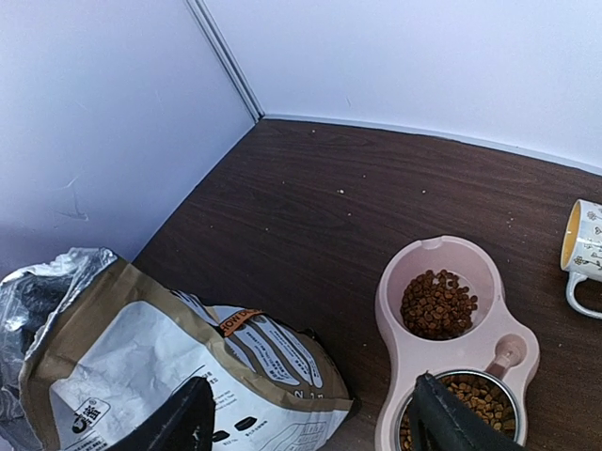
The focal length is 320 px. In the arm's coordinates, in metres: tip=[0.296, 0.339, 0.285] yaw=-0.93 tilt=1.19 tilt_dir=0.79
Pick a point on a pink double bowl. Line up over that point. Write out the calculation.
Pink double bowl: pixel (499, 349)
Spot straight below the gripper: (393, 434)
Error right in the image ≈ 0.115 m
Error up in the image ≈ 0.061 m
Image right, in the arm's axes = (cos(yaw), sin(yaw)) = (cos(-0.93), sin(-0.93)) = (0.598, -0.802)
Image up, in the arm's axes = (-sin(yaw), cos(yaw)) = (0.802, 0.598)
Move = error right * image right + error up * image up = 0.115 * (0.598, -0.802) + 0.061 * (0.802, 0.598) = (0.118, -0.056) m
Target = tip + move = (0.296, 0.339) + (0.118, -0.056) = (0.414, 0.283) m
Distance to move = sqrt(0.118^2 + (-0.056)^2) = 0.131 m
Lined up already (within 0.02 m)? 0.131 >= 0.02, so no
